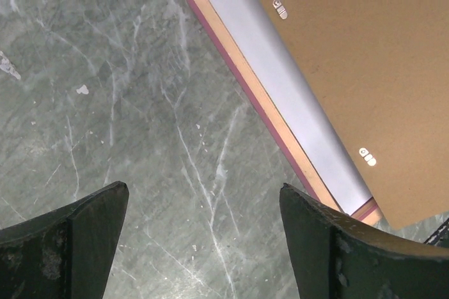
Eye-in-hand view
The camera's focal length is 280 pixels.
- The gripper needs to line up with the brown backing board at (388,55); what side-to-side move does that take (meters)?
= 0.185 to the right
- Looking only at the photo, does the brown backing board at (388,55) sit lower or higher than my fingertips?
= higher
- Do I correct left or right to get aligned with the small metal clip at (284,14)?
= right
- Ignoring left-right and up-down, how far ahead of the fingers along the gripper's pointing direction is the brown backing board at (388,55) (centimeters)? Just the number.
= 17.8
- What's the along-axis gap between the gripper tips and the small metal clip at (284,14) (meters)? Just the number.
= 0.230
